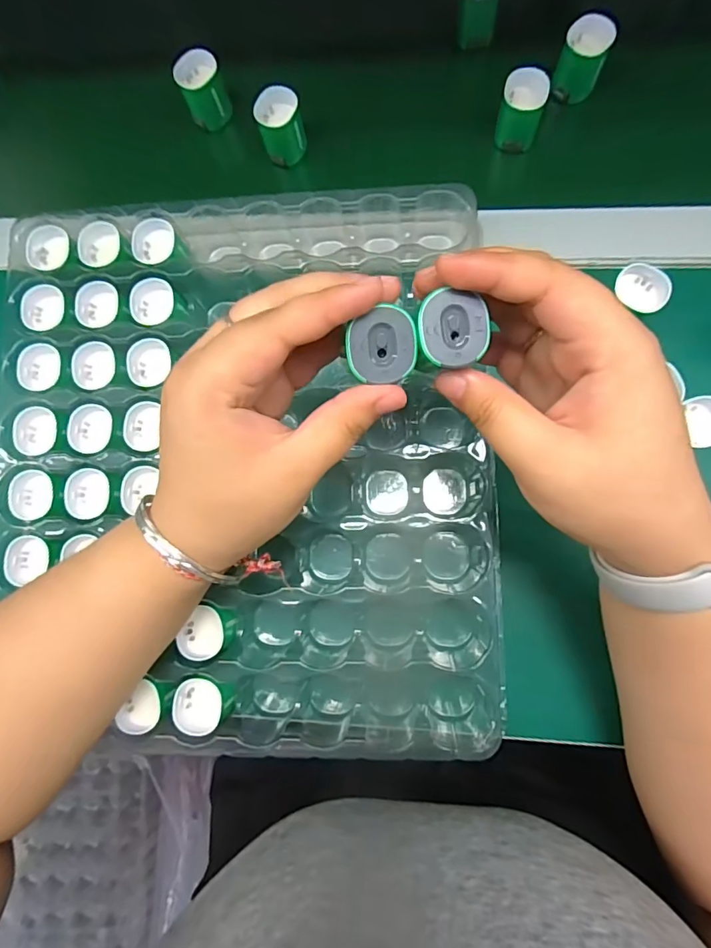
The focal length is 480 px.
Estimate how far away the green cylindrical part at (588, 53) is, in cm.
32.4
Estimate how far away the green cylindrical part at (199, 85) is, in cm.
34.3
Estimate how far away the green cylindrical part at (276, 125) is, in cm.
33.6
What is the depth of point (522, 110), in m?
0.308
